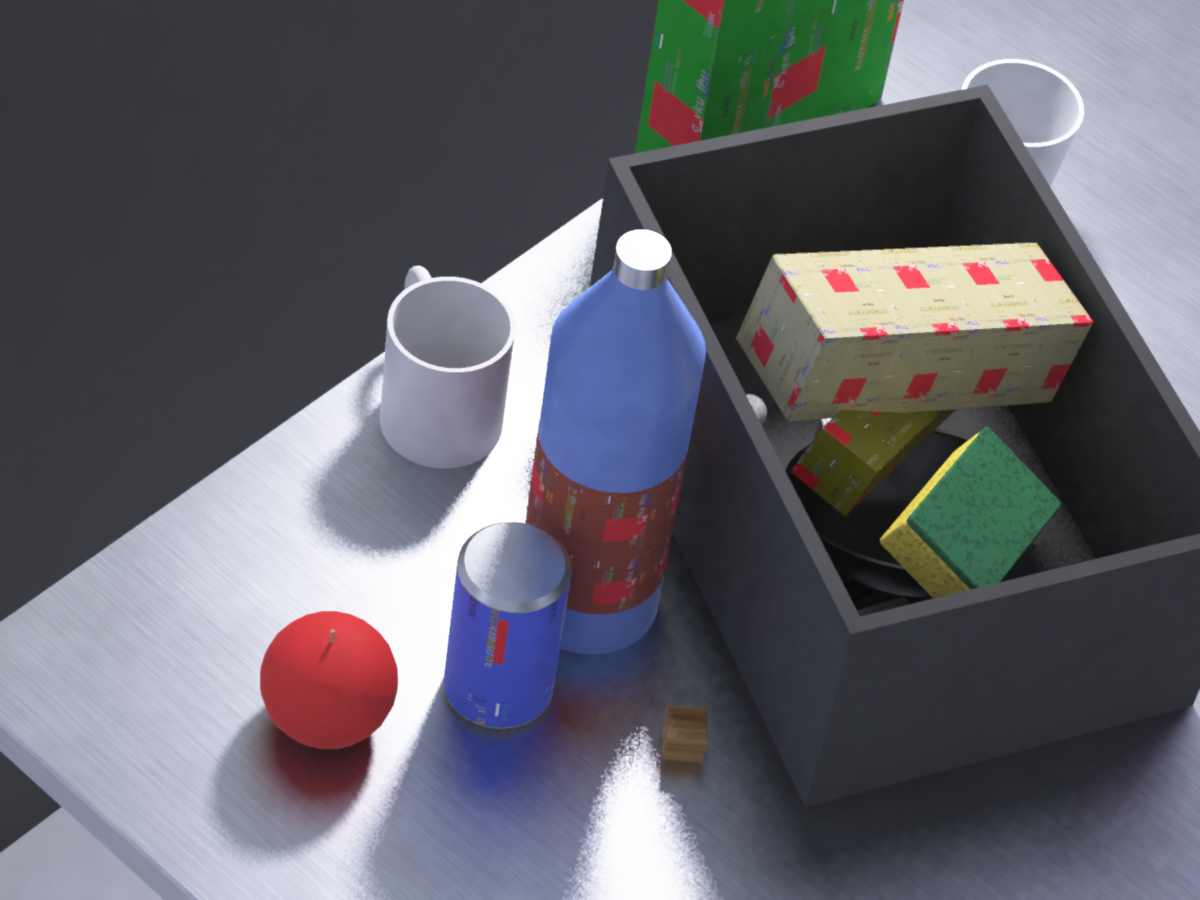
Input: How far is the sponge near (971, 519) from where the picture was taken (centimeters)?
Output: Approximately 200 cm.
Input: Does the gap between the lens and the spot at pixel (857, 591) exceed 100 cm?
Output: yes
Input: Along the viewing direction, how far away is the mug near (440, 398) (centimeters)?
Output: Approximately 213 cm.
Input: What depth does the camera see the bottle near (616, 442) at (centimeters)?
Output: Roughly 195 cm.
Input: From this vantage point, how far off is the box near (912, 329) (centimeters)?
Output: It's roughly 204 cm from the lens.
